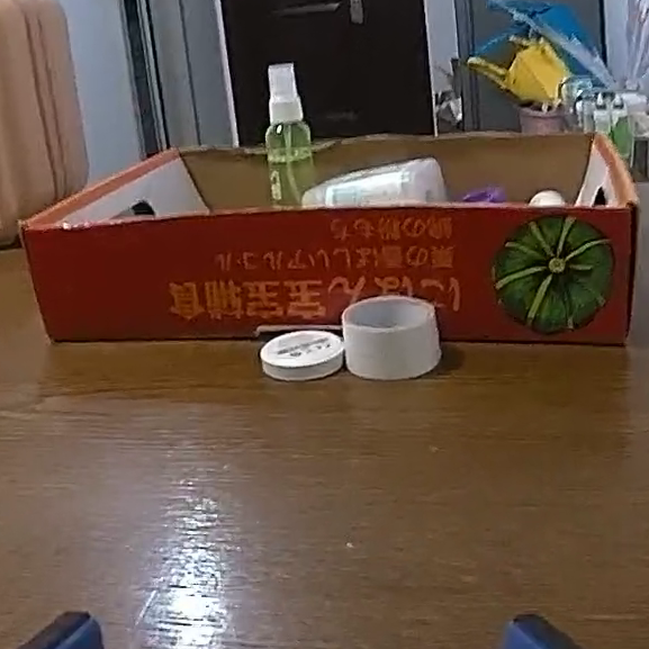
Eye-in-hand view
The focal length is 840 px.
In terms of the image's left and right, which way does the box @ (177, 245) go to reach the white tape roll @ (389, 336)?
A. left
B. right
B. right
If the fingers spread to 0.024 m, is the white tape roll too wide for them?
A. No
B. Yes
B. Yes
